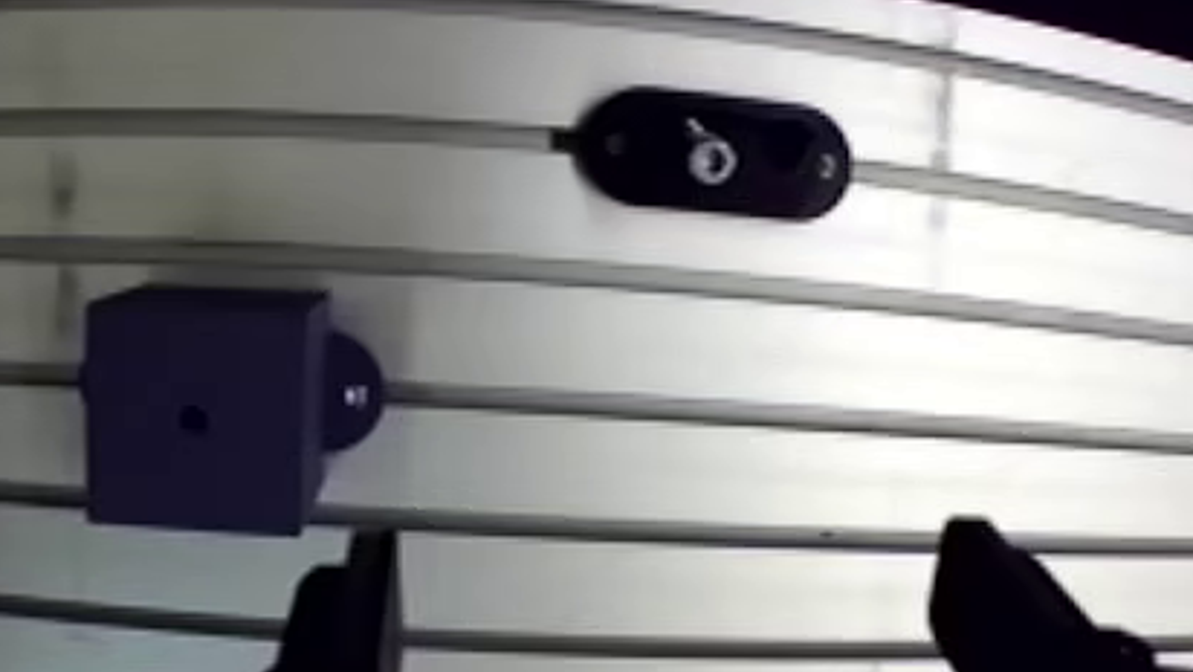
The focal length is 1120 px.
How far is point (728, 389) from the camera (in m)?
0.428
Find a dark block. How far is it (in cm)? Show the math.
Pixel: (204, 354)
Opposite edges: (89, 405), (320, 414)
Size in the image = sqrt((320 - 89)^2 + (414 - 405)^2) = 231 px
Actual size ≈ 7.8 cm
Depth = focal length * actual size / size in the image = 1120 * 7.8 / 231 = 37.8 cm
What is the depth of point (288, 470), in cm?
35.9
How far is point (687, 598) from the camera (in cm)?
44.7
